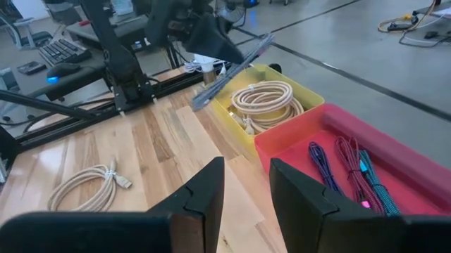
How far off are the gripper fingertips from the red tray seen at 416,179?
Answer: 37.0 centimeters
